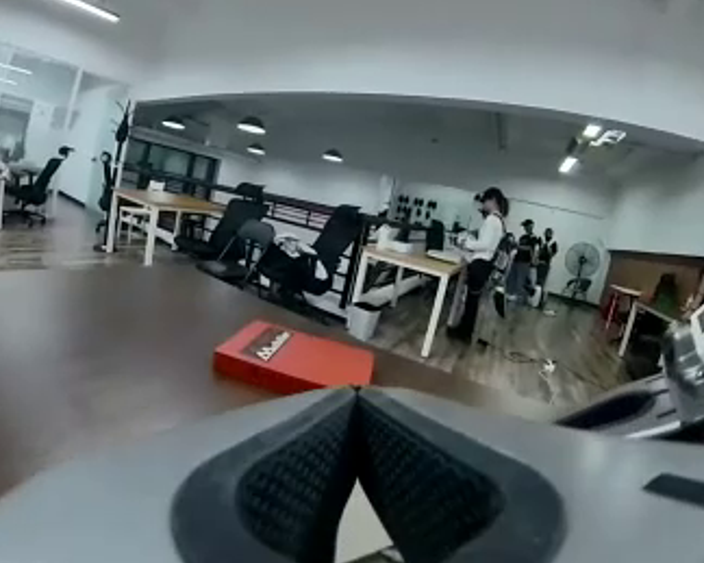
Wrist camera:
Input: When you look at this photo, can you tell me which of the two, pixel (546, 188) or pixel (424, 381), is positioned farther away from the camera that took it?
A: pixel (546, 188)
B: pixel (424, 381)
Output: A
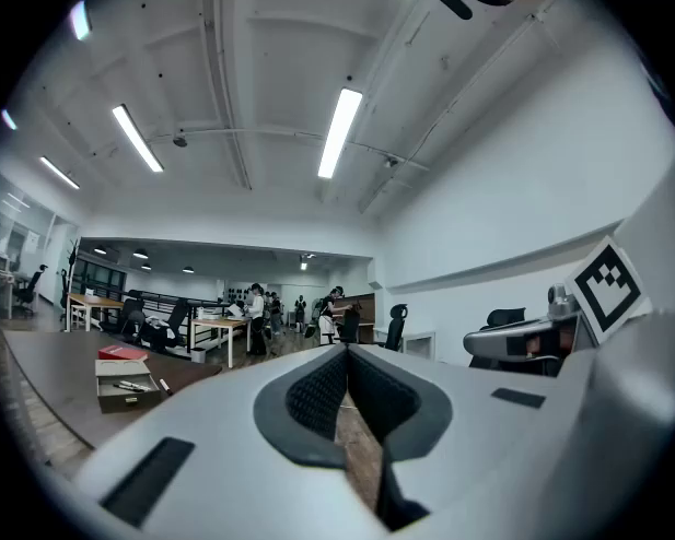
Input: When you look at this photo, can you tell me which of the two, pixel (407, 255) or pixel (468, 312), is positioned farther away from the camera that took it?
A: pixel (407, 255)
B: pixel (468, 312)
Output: A
